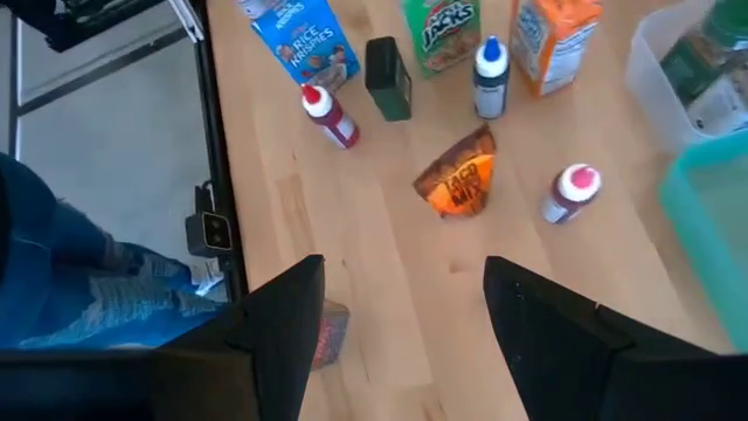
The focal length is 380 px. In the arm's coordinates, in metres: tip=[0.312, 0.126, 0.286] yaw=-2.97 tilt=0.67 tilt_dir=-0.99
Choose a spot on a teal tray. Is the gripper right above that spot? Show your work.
Teal tray: pixel (705, 185)
Where the gripper would land: (470, 295)
Offset right in the image ≈ 0.218 m
Offset up in the image ≈ 0.099 m
Image right, in the arm's axes = (cos(yaw), sin(yaw)) = (cos(-2.97), sin(-2.97)) = (-0.985, -0.171)
Image up, in the arm's axes = (-sin(yaw), cos(yaw)) = (0.171, -0.985)
Move = offset right * image right + offset up * image up = 0.218 * (-0.985, -0.171) + 0.099 * (0.171, -0.985) = (-0.198, -0.135) m
Goal = tip + move = (0.312, 0.126) + (-0.198, -0.135) = (0.114, -0.009) m
Length of the move = sqrt((-0.198)^2 + (-0.135)^2) = 0.240 m
Lined up (within 0.02 m)? 0.240 >= 0.02, so no
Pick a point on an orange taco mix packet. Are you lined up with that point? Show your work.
Orange taco mix packet: pixel (452, 185)
Where the gripper would land: (470, 295)
Offset right in the image ≈ -0.007 m
Offset up in the image ≈ 0.096 m
Image right, in the arm's axes = (cos(yaw), sin(yaw)) = (cos(-2.97), sin(-2.97)) = (-0.985, -0.171)
Image up, in the arm's axes = (-sin(yaw), cos(yaw)) = (0.171, -0.985)
Move = offset right * image right + offset up * image up = -0.007 * (-0.985, -0.171) + 0.096 * (0.171, -0.985) = (0.023, -0.093) m
Goal = tip + move = (0.312, 0.126) + (0.023, -0.093) = (0.335, 0.033) m
Length of the move = sqrt(0.023^2 + (-0.093)^2) = 0.096 m
Lined up (within 0.02 m)? 0.096 >= 0.02, so no
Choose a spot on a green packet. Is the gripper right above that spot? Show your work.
Green packet: pixel (442, 19)
Where the gripper would land: (470, 295)
Offset right in the image ≈ -0.008 m
Offset up in the image ≈ 0.265 m
Image right, in the arm's axes = (cos(yaw), sin(yaw)) = (cos(-2.97), sin(-2.97)) = (-0.985, -0.171)
Image up, in the arm's axes = (-sin(yaw), cos(yaw)) = (0.171, -0.985)
Move = offset right * image right + offset up * image up = -0.008 * (-0.985, -0.171) + 0.265 * (0.171, -0.985) = (0.053, -0.260) m
Goal = tip + move = (0.312, 0.126) + (0.053, -0.260) = (0.365, -0.134) m
Length of the move = sqrt(0.053^2 + (-0.260)^2) = 0.265 m
Lined up (within 0.02 m)? 0.265 >= 0.02, so no
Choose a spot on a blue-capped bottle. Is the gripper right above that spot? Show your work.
Blue-capped bottle: pixel (492, 54)
Where the gripper would land: (470, 295)
Offset right in the image ≈ 0.036 m
Offset up in the image ≈ 0.202 m
Image right, in the arm's axes = (cos(yaw), sin(yaw)) = (cos(-2.97), sin(-2.97)) = (-0.985, -0.171)
Image up, in the arm's axes = (-sin(yaw), cos(yaw)) = (0.171, -0.985)
Move = offset right * image right + offset up * image up = 0.036 * (-0.985, -0.171) + 0.202 * (0.171, -0.985) = (-0.001, -0.205) m
Goal = tip + move = (0.312, 0.126) + (-0.001, -0.205) = (0.311, -0.079) m
Length of the move = sqrt((-0.001)^2 + (-0.205)^2) = 0.205 m
Lined up (within 0.02 m)? 0.205 >= 0.02, so no
